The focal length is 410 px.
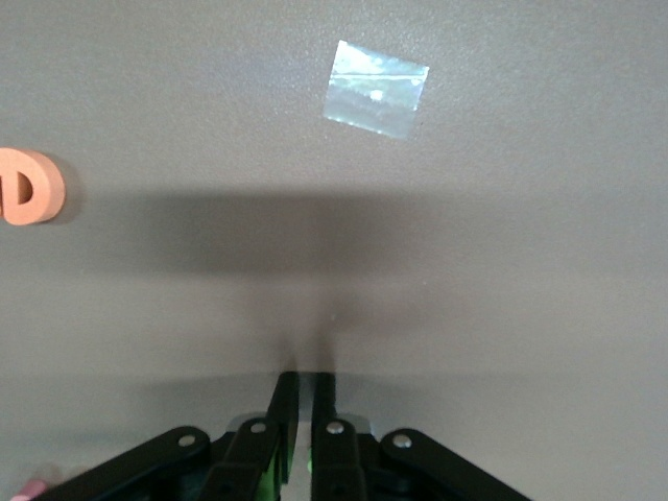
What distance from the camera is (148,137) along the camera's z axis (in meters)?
0.137

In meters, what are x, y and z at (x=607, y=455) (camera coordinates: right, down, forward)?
(0.111, 0.083, 0.164)

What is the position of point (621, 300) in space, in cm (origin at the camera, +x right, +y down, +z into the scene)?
(10.6, 1.8, 14.9)

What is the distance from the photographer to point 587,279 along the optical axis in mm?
147

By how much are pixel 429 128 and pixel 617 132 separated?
0.209 feet

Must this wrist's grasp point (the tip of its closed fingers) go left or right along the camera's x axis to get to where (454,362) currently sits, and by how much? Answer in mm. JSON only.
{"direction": "right", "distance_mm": 56}

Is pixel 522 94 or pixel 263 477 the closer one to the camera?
pixel 263 477

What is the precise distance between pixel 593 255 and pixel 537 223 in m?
0.025

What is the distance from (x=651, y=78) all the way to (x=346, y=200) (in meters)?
0.108

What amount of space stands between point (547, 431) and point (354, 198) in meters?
0.122

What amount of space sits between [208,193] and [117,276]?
1.85 inches

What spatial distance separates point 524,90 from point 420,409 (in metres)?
0.123

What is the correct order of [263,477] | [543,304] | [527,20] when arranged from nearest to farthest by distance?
[263,477] → [527,20] → [543,304]

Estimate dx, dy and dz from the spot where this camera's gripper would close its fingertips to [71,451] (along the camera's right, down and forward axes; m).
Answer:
(-0.099, 0.023, 0.001)

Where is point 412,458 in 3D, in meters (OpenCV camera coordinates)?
(0.019, 0.053, 0.102)

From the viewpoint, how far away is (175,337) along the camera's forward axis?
15.3cm

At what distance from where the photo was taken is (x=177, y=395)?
159 mm

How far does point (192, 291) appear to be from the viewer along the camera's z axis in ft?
0.490

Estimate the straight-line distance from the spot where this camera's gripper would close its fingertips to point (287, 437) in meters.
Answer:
0.037

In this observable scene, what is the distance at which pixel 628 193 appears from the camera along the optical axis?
140 mm

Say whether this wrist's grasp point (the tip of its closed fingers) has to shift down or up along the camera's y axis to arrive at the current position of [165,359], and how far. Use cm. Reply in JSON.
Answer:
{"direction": "up", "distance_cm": 1.8}

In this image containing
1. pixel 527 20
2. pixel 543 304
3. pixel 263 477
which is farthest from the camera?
pixel 543 304

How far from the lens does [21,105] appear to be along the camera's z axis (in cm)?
13.5

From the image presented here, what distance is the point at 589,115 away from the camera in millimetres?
134

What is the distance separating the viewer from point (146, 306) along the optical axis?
0.151 meters

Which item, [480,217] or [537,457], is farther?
[537,457]

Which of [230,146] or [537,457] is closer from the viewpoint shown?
[230,146]
